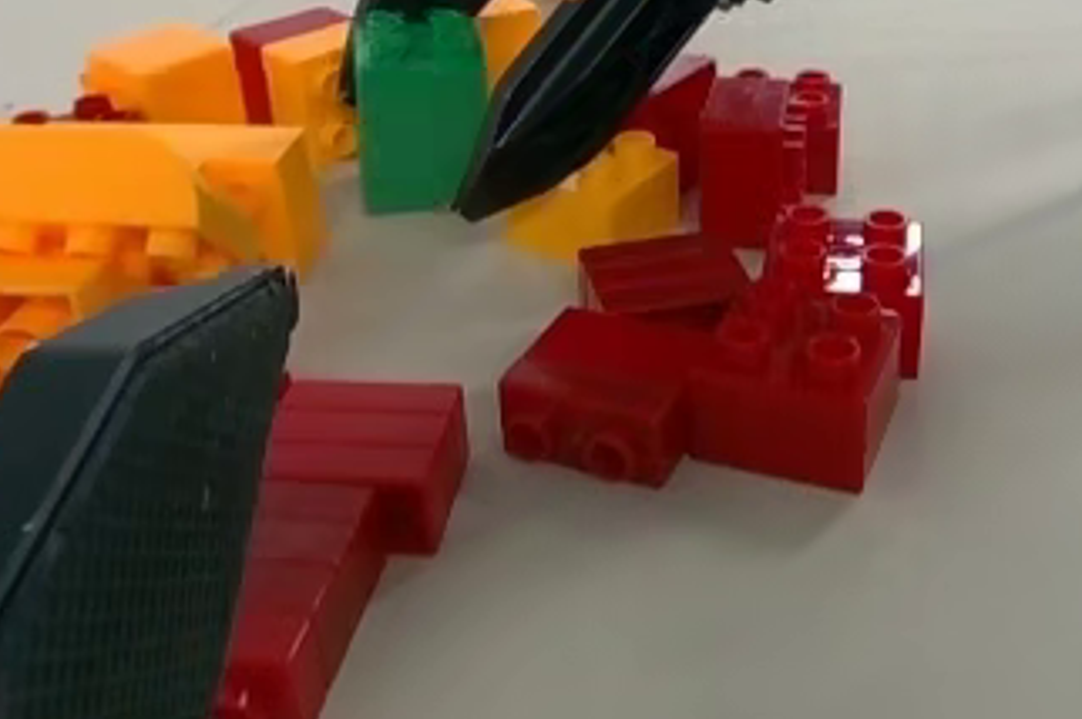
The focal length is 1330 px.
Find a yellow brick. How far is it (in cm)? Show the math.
Position in the image: (623, 199)
Opposite edges: (513, 215), (677, 176)
Size in pixels = √((677 − 513)² + (215 − 176)²) = 169 px
True size ≈ 3.8 cm
Depth = focal length × true size / size in pixels = 1330 × 3.8 / 169 = 29.9 cm
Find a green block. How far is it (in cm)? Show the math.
Position in the image: (421, 65)
Opposite edges: (420, 21), (420, 209)
Size in pixels = 209 − 21 = 188 px
True size ≈ 4.6 cm
Depth = focal length × true size / size in pixels = 1330 × 4.6 / 188 = 32.5 cm
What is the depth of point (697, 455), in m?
0.243
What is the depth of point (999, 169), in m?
0.358
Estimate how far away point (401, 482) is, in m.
0.214
